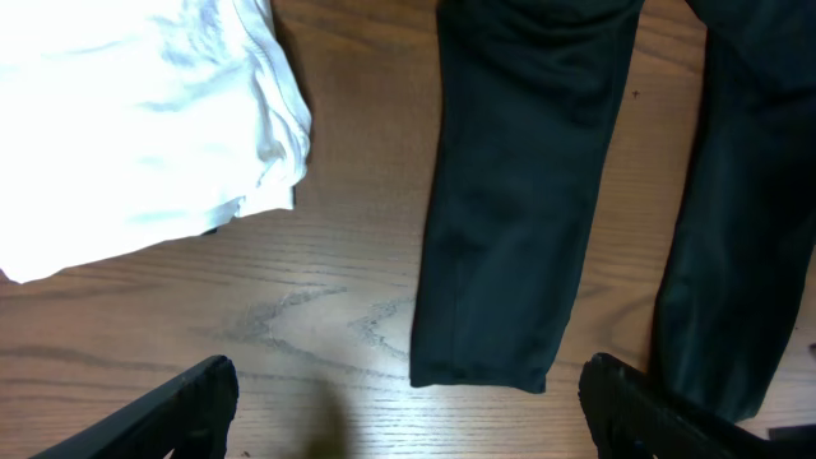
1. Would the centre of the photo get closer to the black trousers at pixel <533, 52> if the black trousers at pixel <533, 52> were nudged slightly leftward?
Yes
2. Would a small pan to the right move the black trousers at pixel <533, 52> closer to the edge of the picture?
No
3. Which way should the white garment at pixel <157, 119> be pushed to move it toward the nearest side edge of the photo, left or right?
Left
